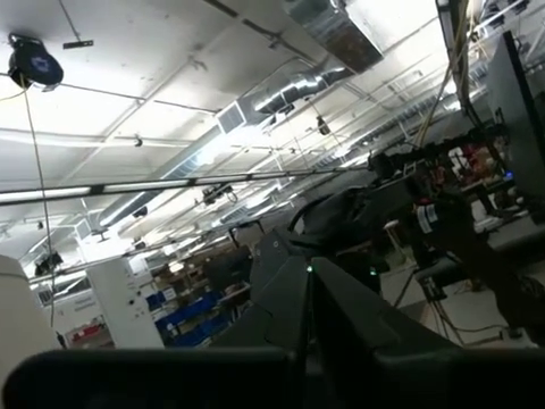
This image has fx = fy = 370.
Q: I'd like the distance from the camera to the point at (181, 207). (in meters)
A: Roughly 4.634m.
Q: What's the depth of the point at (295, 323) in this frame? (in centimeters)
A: Roughly 6.6cm.
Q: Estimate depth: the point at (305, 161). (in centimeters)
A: Roughly 468.9cm.
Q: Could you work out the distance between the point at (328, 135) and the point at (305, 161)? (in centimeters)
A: Roughly 43.0cm.
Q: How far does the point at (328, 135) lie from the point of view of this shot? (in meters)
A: Roughly 4.621m.
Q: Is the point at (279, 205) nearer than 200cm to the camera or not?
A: No.
